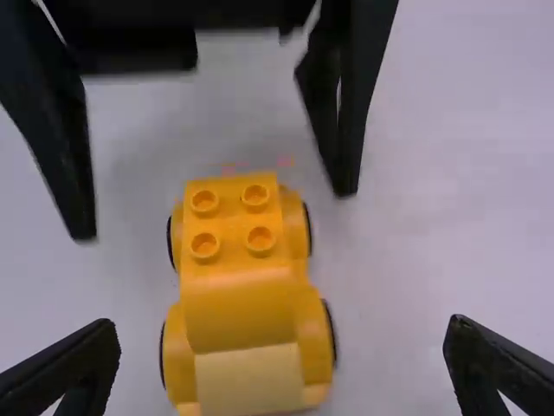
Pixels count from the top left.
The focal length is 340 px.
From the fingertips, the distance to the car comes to 0.015 meters.
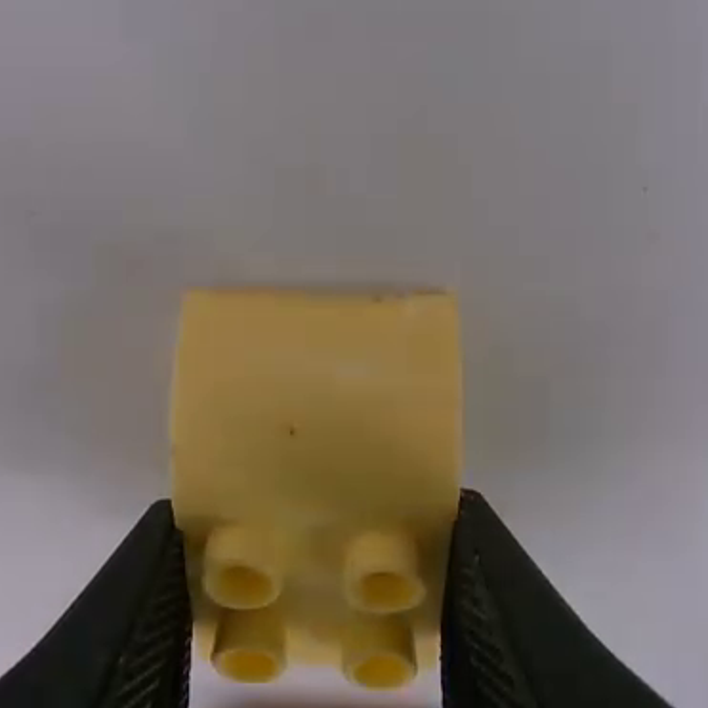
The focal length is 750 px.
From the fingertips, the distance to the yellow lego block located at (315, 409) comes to 0.021 meters.
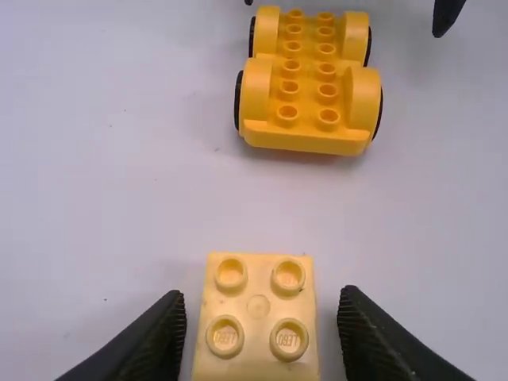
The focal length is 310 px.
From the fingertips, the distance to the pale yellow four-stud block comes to 0.013 meters.
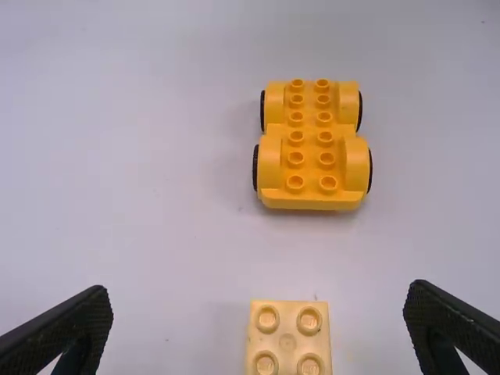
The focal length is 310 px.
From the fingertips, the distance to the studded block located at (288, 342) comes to 0.030 meters.
